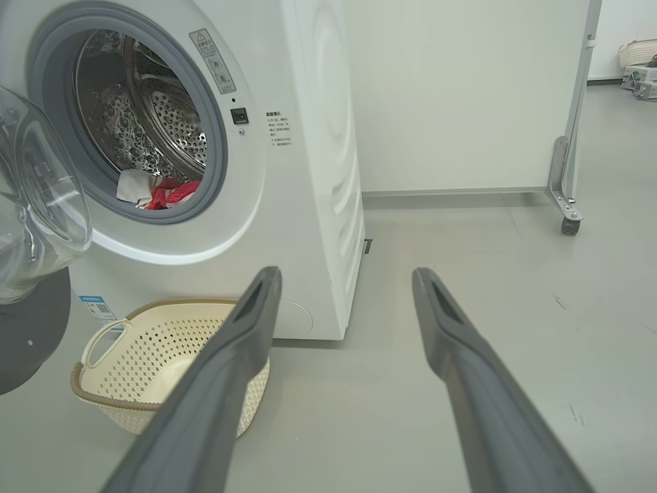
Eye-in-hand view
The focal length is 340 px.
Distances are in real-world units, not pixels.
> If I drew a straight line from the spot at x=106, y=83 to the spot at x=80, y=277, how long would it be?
Just about 37.4 centimeters.
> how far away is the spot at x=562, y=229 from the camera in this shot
The depth is 94.5 centimeters.
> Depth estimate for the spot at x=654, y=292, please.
Somewhere near 70.3 centimeters.
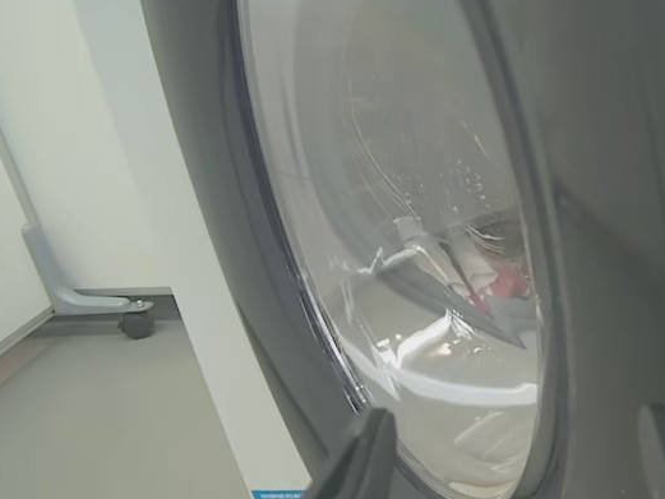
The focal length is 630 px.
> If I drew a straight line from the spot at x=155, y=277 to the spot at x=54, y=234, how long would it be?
Just about 18.2 centimeters.
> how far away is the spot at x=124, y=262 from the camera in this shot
The depth is 126.8 centimeters.
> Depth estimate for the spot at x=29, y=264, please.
Somewhere near 127.1 centimeters.
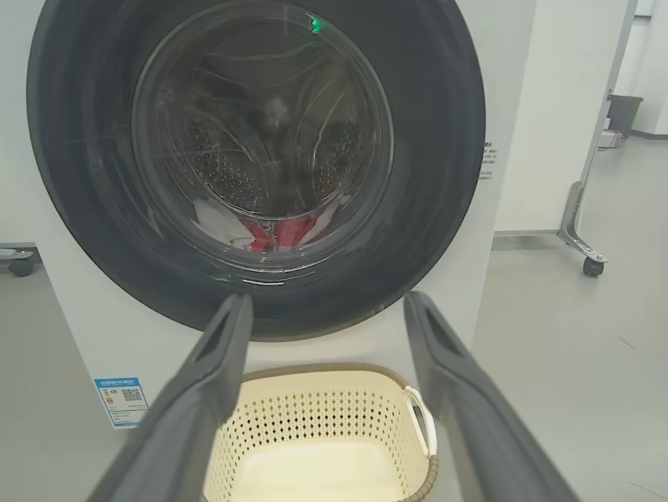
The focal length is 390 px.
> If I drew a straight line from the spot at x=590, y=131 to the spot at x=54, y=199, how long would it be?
Just about 123.2 centimeters.
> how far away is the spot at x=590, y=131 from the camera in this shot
The depth is 107.5 centimeters.
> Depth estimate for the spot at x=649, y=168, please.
Somewhere near 223.3 centimeters.
